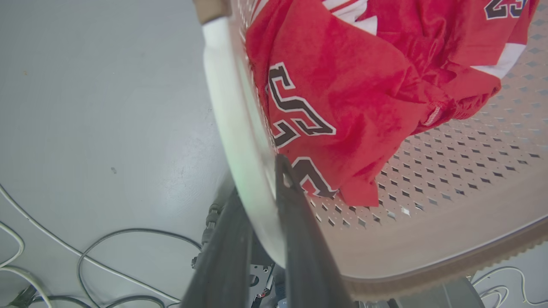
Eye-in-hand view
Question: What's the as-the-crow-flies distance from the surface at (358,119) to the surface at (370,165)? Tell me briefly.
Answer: approx 1.7 inches

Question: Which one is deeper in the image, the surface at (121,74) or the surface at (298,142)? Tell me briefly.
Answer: The surface at (121,74) is the farther one.

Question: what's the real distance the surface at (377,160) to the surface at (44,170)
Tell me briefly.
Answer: 23.4 inches

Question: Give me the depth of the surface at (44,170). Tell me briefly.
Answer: It's 15.8 inches away.

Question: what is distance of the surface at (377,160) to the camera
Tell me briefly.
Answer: Its depth is about 7.5 inches.

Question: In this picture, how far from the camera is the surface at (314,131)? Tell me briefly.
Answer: It's roughly 7.9 inches from the lens.

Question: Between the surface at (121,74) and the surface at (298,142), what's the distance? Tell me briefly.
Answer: Around 14.1 inches.

